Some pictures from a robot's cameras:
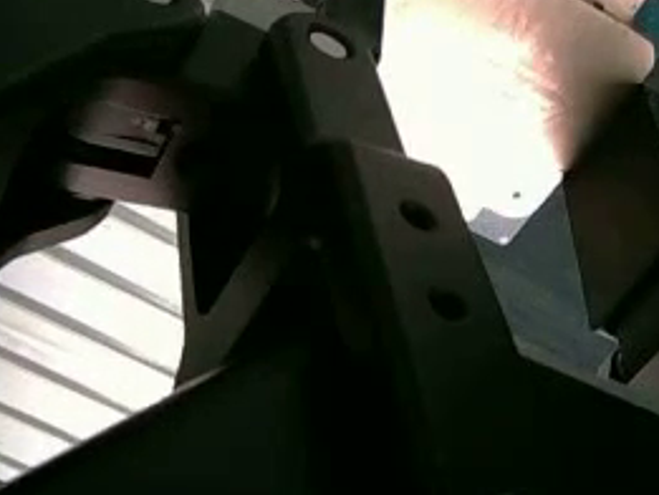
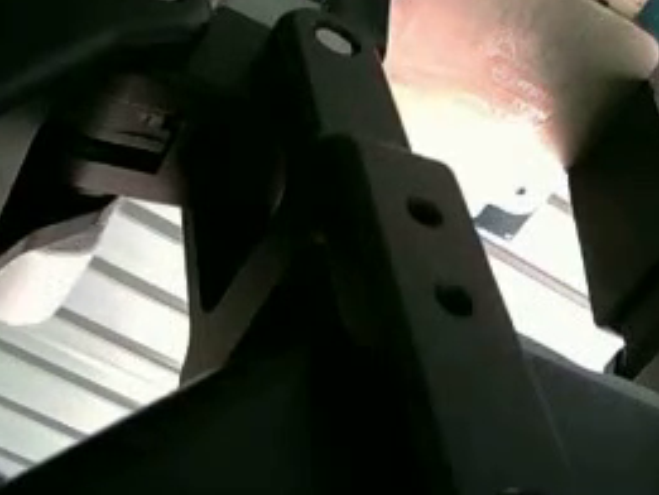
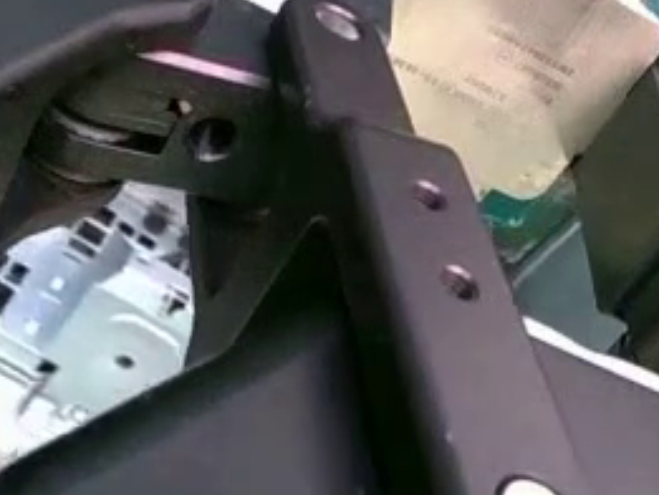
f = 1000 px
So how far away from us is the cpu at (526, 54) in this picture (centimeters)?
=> 14.6 cm
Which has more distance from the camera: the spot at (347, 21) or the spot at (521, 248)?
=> the spot at (521, 248)
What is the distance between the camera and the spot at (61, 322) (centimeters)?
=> 35.8 cm
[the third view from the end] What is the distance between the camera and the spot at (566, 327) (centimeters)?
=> 164.8 cm
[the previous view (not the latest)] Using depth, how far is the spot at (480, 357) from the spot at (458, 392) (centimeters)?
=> 0.5 cm
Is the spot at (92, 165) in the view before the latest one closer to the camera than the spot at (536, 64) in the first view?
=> yes
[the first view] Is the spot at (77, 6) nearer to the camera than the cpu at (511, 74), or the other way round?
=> the spot at (77, 6)
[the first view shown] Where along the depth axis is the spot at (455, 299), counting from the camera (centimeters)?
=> 8.4 cm
